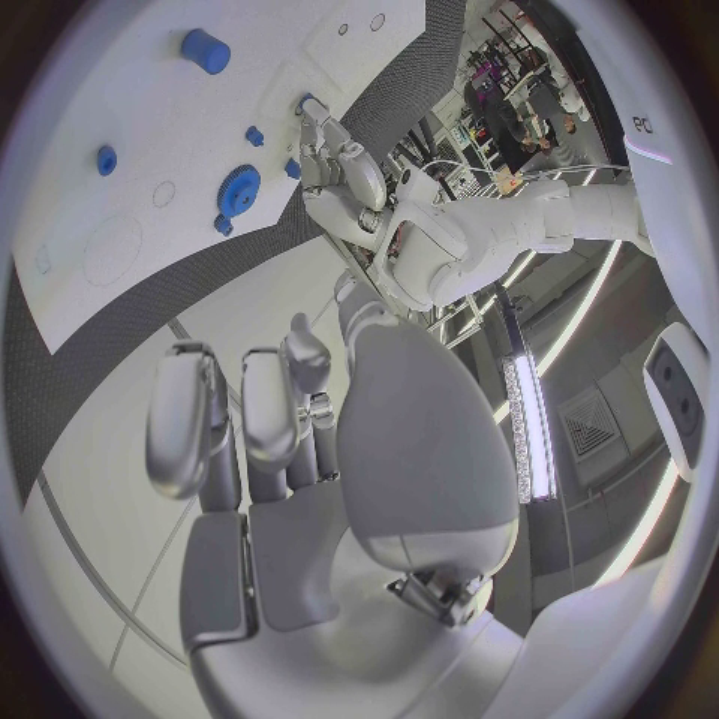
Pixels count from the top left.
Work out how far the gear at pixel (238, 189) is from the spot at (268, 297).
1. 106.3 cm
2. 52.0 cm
1.

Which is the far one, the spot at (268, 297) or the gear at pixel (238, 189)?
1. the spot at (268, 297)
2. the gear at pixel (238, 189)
1.

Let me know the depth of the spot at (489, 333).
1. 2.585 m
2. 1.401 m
1.

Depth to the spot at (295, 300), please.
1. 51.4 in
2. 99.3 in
1.

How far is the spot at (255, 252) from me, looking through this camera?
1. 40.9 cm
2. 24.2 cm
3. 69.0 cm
1.

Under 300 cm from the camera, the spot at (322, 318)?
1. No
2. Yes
2.

